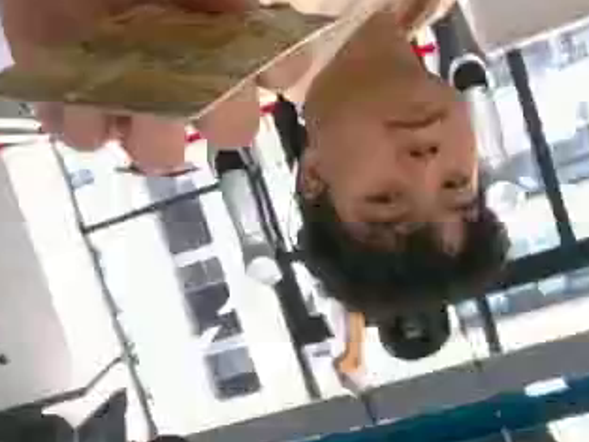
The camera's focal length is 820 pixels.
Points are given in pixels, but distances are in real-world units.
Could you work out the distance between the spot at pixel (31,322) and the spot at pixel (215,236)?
1.40m
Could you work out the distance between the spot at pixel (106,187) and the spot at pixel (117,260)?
0.54m
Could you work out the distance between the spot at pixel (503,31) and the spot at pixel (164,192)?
3.27m
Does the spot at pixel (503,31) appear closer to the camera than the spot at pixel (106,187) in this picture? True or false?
true
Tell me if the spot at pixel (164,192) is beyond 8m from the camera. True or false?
false
